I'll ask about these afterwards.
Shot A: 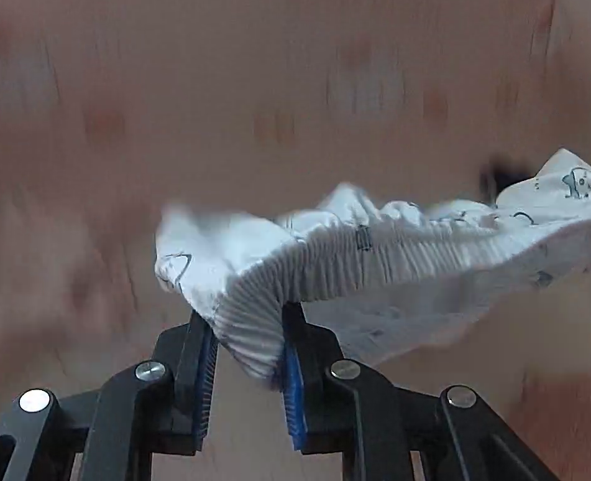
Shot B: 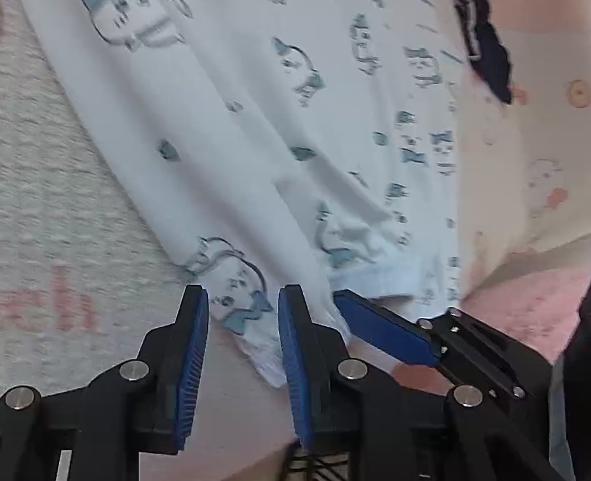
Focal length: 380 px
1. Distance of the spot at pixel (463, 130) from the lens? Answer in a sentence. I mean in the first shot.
The spot at pixel (463, 130) sits 0.700 m from the camera.
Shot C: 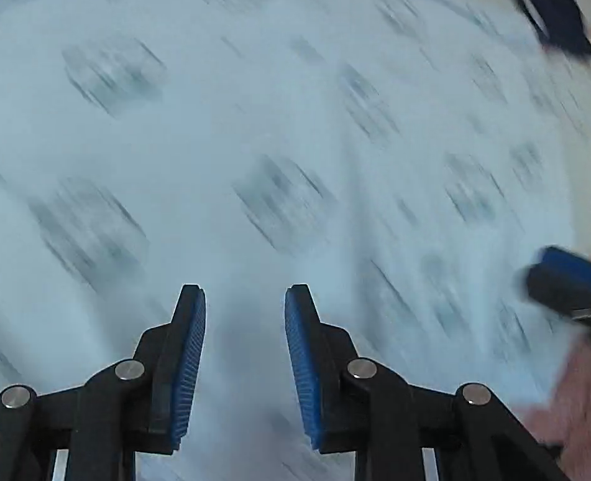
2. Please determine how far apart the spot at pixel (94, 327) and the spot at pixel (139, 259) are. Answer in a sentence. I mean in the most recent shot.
As the crow flies, the spot at pixel (94, 327) to the spot at pixel (139, 259) is 0.035 m.
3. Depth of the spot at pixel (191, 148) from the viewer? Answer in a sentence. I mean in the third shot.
The picture puts the spot at pixel (191, 148) at a depth of 0.157 m.
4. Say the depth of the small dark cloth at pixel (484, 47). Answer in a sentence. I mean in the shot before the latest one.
The distance between the lens and the small dark cloth at pixel (484, 47) is 0.474 m.
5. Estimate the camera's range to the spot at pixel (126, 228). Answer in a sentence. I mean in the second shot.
Measured from the camera, the spot at pixel (126, 228) is 0.132 m away.
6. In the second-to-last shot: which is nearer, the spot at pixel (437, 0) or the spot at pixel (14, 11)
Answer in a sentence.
Depth-wise, of the spot at pixel (437, 0) and the spot at pixel (14, 11), the nearer is the spot at pixel (14, 11).
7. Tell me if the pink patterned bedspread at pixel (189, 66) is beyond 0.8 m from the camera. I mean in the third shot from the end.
no
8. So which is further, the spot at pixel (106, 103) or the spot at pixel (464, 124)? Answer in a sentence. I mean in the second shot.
Of the spot at pixel (106, 103) and the spot at pixel (464, 124), the camera is farther from the spot at pixel (464, 124).
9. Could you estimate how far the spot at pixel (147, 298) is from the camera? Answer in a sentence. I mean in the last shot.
The distance from the camera to the spot at pixel (147, 298) is 0.144 m.
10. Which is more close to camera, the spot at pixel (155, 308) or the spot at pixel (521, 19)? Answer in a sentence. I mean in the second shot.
Of the spot at pixel (155, 308) and the spot at pixel (521, 19), the one in front from the camera's view is the spot at pixel (155, 308).
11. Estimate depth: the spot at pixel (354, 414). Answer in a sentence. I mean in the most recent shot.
Relative to the camera, the spot at pixel (354, 414) sits at a depth of 0.074 m.
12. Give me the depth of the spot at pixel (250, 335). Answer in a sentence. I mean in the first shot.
The picture puts the spot at pixel (250, 335) at a depth of 0.106 m.
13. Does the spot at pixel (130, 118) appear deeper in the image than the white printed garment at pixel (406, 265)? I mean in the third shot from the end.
yes
